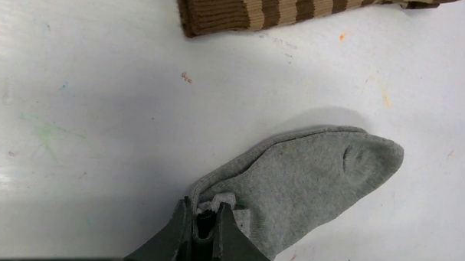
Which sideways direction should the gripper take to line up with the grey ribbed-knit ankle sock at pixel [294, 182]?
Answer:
right
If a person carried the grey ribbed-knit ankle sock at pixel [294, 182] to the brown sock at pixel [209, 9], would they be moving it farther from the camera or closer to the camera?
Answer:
closer
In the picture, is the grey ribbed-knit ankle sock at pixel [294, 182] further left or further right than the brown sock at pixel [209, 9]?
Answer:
right
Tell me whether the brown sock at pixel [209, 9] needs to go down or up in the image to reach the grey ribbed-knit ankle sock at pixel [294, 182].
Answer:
down
